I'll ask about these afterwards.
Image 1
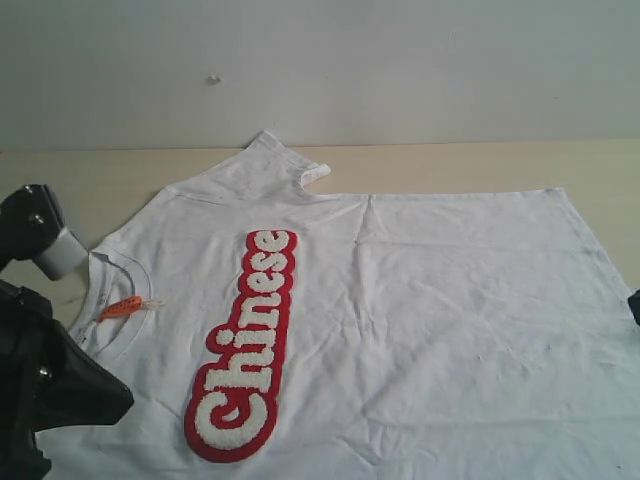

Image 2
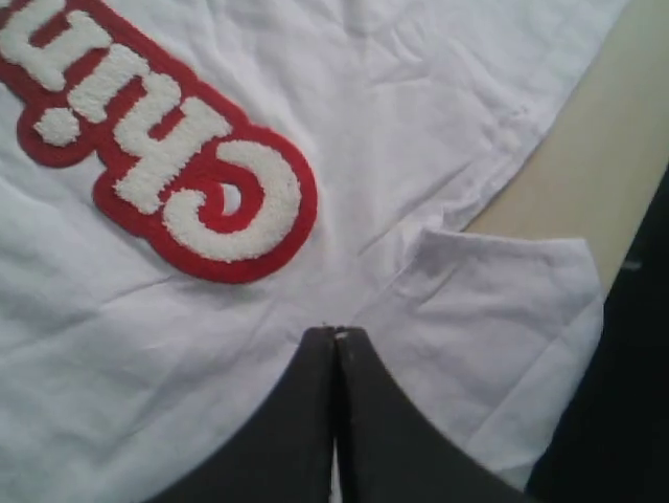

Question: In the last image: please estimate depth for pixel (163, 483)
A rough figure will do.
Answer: Relative to the camera, pixel (163, 483) sits at a depth of 233 millimetres.

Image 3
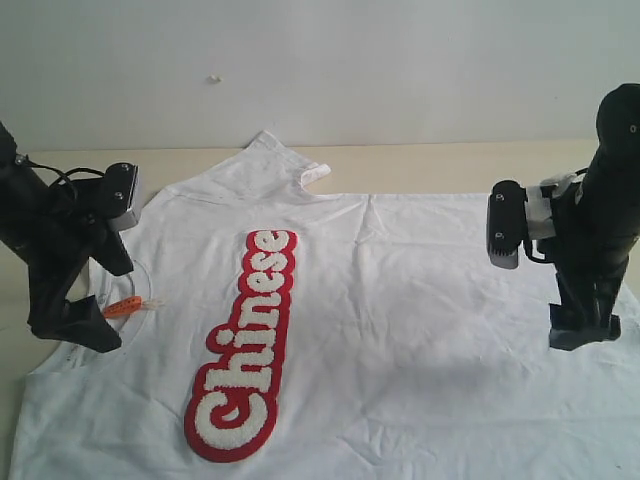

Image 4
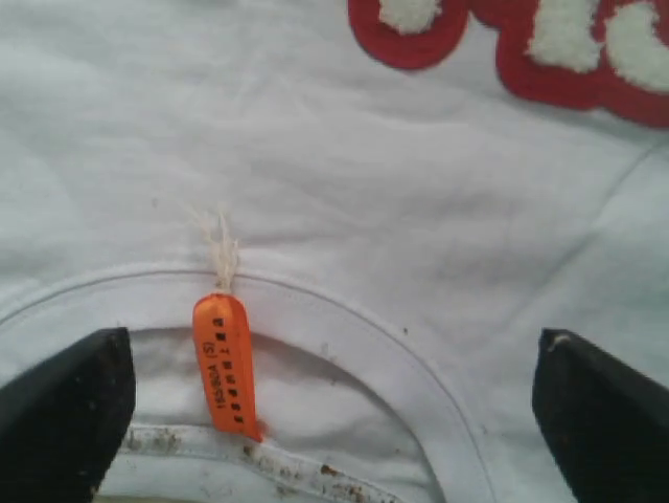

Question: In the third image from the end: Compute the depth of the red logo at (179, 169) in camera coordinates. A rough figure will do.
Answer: The depth of the red logo at (179, 169) is 264 millimetres.

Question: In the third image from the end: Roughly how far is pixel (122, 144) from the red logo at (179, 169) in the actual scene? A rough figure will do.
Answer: The distance separating pixel (122, 144) and the red logo at (179, 169) is roughly 30 millimetres.

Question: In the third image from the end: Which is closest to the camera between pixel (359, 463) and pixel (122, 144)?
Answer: Of pixel (359, 463) and pixel (122, 144), nearest the camera position is pixel (359, 463).

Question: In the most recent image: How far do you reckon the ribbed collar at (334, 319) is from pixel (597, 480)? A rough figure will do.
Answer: The ribbed collar at (334, 319) and pixel (597, 480) sit about 89 millimetres from each other.

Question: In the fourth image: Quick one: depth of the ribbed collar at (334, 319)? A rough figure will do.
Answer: In camera coordinates, the ribbed collar at (334, 319) has a depth of 169 millimetres.

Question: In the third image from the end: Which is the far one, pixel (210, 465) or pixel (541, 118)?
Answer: As for pixel (210, 465) and pixel (541, 118), the farther away is pixel (541, 118).

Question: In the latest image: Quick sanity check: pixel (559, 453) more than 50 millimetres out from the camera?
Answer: Yep

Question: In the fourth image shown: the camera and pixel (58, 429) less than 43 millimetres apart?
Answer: Nope

